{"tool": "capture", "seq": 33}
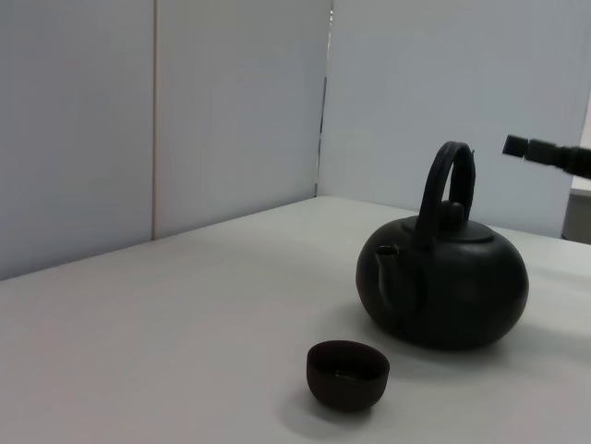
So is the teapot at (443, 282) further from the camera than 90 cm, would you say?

no

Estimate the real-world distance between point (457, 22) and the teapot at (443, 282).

roughly 58.1 cm

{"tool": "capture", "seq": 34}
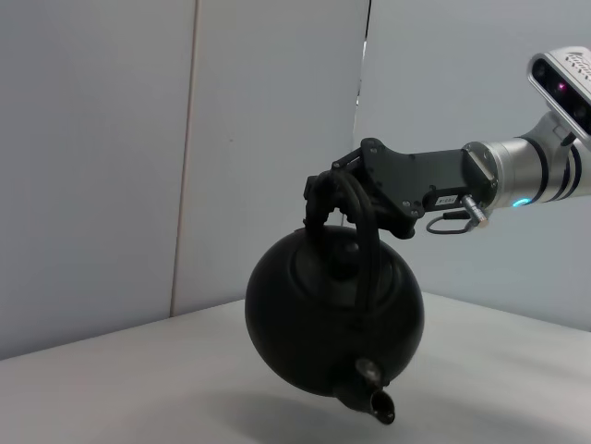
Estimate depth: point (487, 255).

roughly 87.6 cm

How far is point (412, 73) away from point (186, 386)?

roughly 65.0 cm

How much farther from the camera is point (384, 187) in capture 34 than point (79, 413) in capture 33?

6.1 cm

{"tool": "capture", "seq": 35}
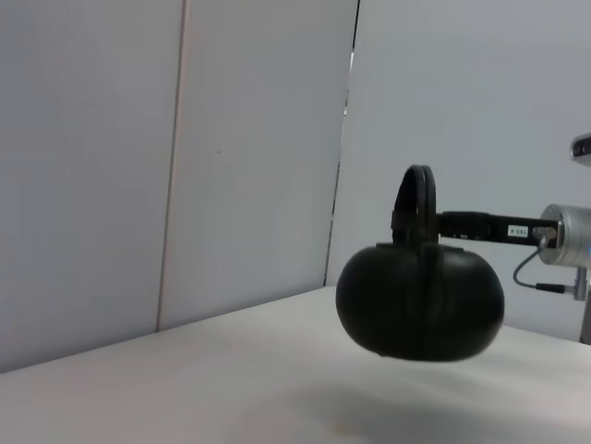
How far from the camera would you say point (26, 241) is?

roughly 49.2 cm

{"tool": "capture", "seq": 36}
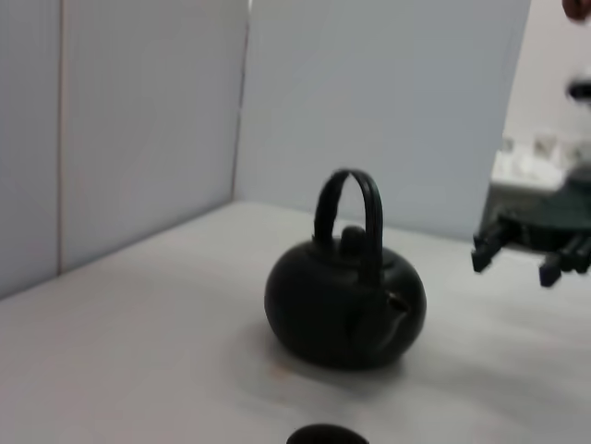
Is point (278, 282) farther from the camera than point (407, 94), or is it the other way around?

point (407, 94)

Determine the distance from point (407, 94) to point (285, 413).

roughly 57.9 cm

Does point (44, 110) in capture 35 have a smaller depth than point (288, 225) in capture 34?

yes

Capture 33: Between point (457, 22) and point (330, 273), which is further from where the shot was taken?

point (457, 22)

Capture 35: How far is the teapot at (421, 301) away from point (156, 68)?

roughly 36.7 cm

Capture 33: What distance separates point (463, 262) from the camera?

roughly 41.1 cm

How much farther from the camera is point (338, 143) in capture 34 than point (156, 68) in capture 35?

34.4 cm

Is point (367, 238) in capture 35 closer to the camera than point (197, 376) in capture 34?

no

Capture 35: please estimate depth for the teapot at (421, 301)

roughly 39.2 cm

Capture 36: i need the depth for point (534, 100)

roughly 223.0 cm

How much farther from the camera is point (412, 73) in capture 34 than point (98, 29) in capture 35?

39.9 cm

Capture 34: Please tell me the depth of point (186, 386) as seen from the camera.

roughly 47.3 cm

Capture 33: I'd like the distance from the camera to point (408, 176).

roughly 93.4 cm

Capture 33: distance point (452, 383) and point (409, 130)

roughly 59.4 cm

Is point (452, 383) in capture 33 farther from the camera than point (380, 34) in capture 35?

no

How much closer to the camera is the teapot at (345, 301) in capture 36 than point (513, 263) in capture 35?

44.0 cm

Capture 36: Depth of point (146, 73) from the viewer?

roughly 65.2 cm

